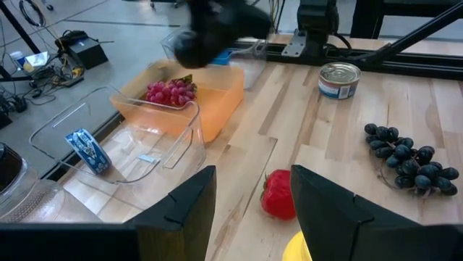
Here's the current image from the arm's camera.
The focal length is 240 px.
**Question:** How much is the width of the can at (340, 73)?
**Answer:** About 3.0 inches.

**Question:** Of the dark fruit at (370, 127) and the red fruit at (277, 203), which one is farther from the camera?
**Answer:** The dark fruit.

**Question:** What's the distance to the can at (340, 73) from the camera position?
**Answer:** About 19.9 inches.

